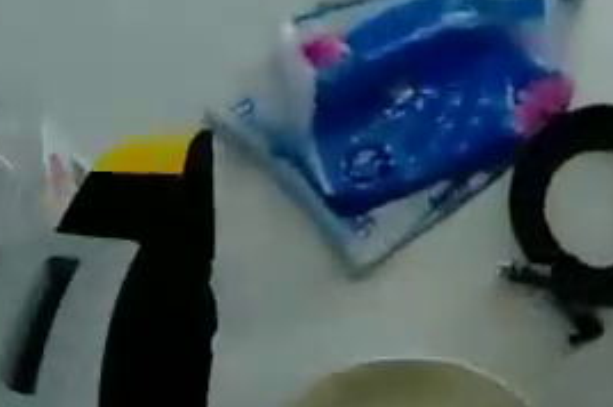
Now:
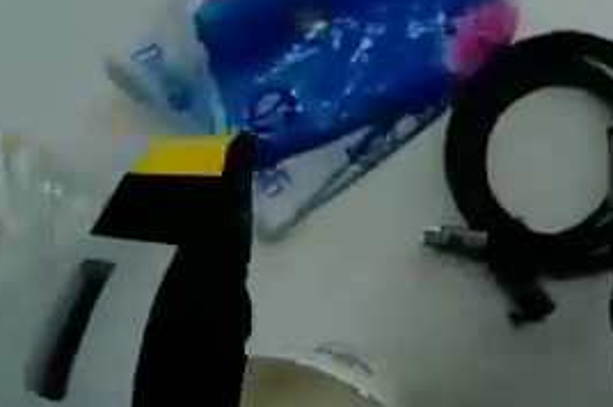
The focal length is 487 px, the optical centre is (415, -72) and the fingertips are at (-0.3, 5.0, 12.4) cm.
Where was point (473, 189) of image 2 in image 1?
[535, 231]
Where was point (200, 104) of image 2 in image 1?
[298, 154]
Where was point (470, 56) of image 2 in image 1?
[533, 122]
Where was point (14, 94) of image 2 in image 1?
[106, 131]
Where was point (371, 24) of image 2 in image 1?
[451, 93]
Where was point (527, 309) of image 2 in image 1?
[583, 331]
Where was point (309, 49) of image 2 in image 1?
[398, 112]
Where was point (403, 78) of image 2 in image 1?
[479, 140]
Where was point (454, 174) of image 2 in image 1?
[517, 219]
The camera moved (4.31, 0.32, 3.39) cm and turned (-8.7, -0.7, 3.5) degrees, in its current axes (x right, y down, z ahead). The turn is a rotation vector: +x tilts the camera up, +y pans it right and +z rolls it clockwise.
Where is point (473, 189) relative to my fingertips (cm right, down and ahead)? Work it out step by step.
Same point in image 1: (535, 231)
Lens distortion: too large to triangulate
Depth: about 17.0 cm
Right of the camera: about 2.3 cm
Down from the camera: about 10.2 cm
From the fingertips = (right, down, depth) - fingertips = (2.3, 10.2, 17.0) - (-0.3, 5.0, 12.4) = (2.6, 5.2, 4.6) cm
Is that point where the fingertips would close? no
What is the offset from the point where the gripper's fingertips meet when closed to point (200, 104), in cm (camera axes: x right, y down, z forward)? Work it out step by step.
Same point in image 1: (298, 154)
Lens distortion: too large to triangulate
Depth: about 17.1 cm
Right of the camera: about -8.6 cm
Down from the camera: about 7.0 cm
From the fingertips = (right, down, depth) - fingertips = (-8.6, 7.0, 17.1) - (-0.3, 5.0, 12.4) = (-8.3, 2.0, 4.7) cm
Is that point where the fingertips would close? no
